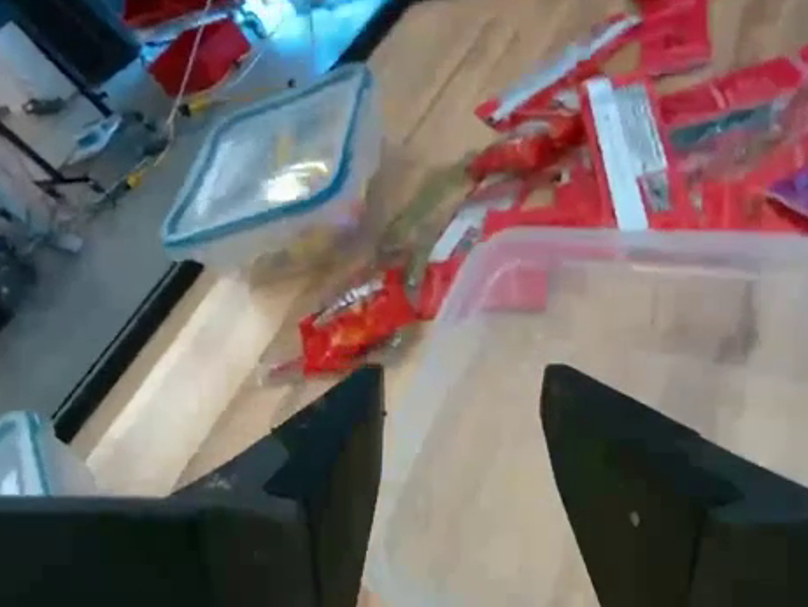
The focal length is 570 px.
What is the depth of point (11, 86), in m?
3.406
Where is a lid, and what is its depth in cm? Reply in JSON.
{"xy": [751, 328], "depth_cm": 27.9}
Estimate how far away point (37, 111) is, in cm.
352.8
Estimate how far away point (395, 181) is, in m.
0.486
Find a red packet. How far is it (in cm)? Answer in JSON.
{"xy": [528, 100], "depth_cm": 46.2}
